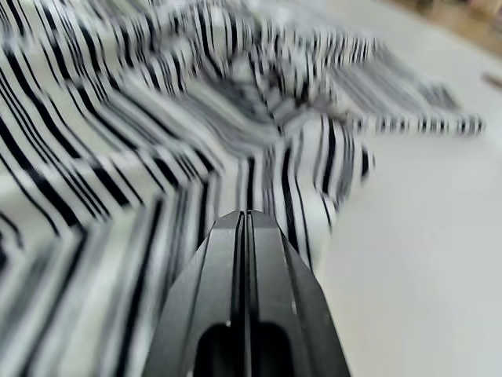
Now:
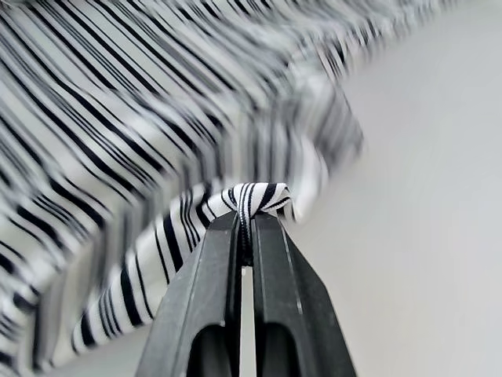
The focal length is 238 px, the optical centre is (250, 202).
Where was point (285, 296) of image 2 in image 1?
on the gripper
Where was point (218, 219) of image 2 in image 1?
on the gripper
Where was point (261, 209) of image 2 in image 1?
moved
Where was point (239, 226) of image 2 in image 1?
on the gripper
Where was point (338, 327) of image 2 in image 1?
on the gripper
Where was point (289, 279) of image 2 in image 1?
on the gripper
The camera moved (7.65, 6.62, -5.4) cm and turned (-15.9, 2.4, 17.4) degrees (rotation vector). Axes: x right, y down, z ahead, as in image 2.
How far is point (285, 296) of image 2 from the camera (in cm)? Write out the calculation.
Same point in image 1: it moves with the camera, so can't triangulate
Estimated depth ≈ 5.8 cm
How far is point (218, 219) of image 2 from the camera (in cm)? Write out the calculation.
Same point in image 1: it moves with the camera, so can't triangulate
Estimated depth ≈ 8.6 cm
